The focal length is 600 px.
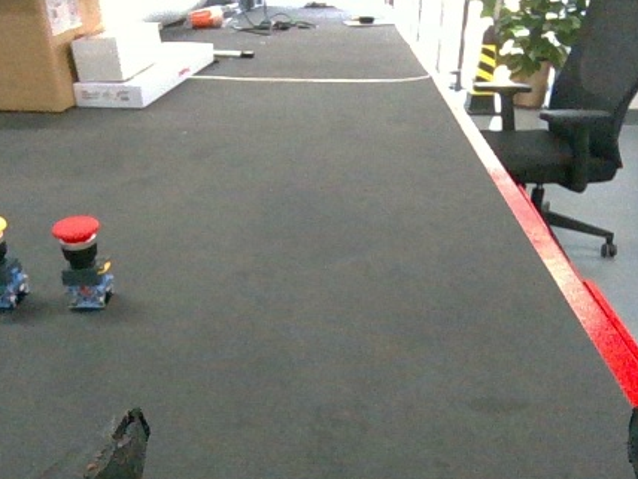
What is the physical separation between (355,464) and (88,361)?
231 millimetres

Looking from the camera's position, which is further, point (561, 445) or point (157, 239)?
point (157, 239)

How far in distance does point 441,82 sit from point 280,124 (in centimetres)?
51.3

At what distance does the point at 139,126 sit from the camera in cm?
108.8

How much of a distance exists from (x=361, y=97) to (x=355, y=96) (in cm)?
2.0

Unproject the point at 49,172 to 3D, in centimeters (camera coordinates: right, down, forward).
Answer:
(-38.5, -9.5, 87.9)

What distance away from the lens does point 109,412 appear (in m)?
0.414

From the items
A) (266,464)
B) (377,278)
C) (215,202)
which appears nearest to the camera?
(266,464)

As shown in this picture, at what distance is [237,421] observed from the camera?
0.406 meters

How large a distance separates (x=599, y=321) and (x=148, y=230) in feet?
1.607

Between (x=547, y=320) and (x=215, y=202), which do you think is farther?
(x=215, y=202)

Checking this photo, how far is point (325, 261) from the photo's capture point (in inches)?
24.98

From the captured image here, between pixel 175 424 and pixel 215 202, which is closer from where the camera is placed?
pixel 175 424

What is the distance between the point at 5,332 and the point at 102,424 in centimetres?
16.1

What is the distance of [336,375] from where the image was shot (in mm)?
454

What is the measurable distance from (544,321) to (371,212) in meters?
0.288

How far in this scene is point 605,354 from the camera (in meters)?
0.486

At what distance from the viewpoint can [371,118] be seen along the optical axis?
1143mm

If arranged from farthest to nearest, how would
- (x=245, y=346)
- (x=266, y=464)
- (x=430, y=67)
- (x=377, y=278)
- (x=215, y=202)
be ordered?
(x=430, y=67) > (x=215, y=202) > (x=377, y=278) > (x=245, y=346) > (x=266, y=464)

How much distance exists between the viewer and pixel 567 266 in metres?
0.633

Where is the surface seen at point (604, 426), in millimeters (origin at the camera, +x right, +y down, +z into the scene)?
(200, 130, 404)

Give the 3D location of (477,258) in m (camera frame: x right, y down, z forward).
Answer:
(0.171, 0.022, 0.645)

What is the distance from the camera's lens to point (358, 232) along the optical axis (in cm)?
70.7
